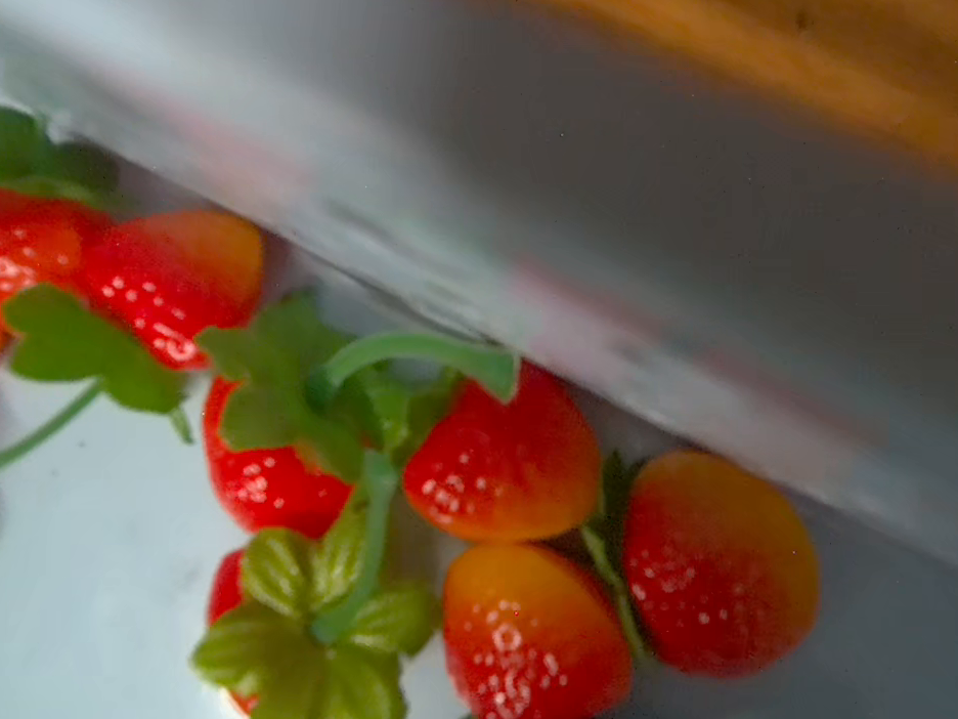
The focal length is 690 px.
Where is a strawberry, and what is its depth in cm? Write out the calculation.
Position in the image: (505, 464)
Opposite edges: (464, 539), (565, 391)
Apparent span = √((565 − 464)² + (539 − 391)²) = 179 px
True span ≈ 2.2 cm
Depth = focal length × true span / apparent span = 690 × 2.2 / 179 = 8.5 cm
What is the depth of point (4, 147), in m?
0.10
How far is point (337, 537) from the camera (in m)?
0.09
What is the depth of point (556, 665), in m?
0.09
